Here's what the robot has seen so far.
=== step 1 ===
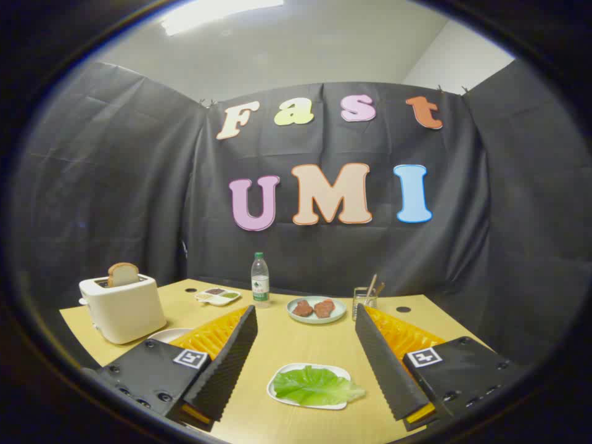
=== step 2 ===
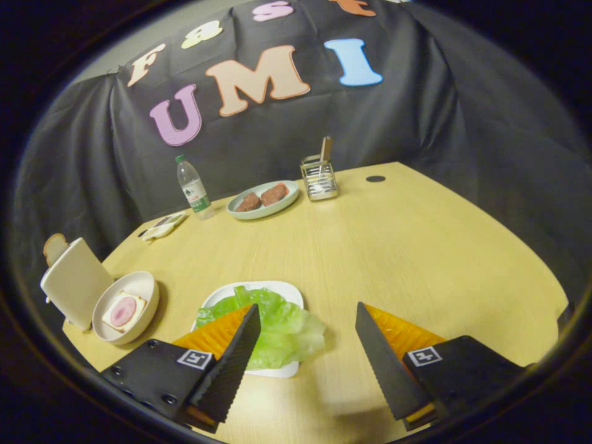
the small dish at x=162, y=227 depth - 64.3 cm
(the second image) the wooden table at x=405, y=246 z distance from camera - 26.8 cm
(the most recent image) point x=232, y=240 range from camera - 43.5 cm
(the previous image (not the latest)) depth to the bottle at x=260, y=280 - 70.8 cm
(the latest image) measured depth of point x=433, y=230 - 27.7 cm
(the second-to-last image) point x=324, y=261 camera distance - 99.4 cm
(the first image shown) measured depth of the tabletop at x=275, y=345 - 43.8 cm
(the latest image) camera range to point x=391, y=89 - 56.0 cm
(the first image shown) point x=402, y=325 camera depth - 9.7 cm
